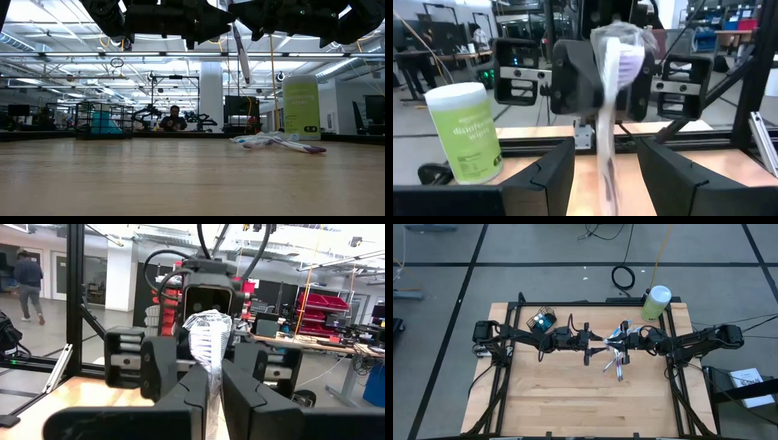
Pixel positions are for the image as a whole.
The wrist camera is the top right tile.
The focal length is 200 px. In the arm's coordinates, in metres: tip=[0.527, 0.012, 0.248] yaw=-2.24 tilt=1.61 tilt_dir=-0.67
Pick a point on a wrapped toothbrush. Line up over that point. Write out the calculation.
Wrapped toothbrush: pixel (605, 129)
Spot straight below the gripper: (605, 143)
Error right in the image ≈ 0.000 m
Error up in the image ≈ -0.003 m
Image right, in the arm's axes = (cos(yaw), sin(yaw)) = (cos(-2.24), sin(-2.24)) = (-0.620, -0.784)
Image up, in the arm's axes = (-sin(yaw), cos(yaw)) = (0.784, -0.620)
Move = error right × image right + error up × image up = 0.000 × (-0.620, -0.784) + (-0.003) × (0.784, -0.620) = (-0.002, 0.002) m
Goal = tip + move = (0.527, 0.012) + (-0.002, 0.002) = (0.525, 0.014) m
Length of the move = √((-0.002)² + 0.002²) = 0.003 m
Lined up already (within 0.02 m)? 0.003 < 0.02, so yes
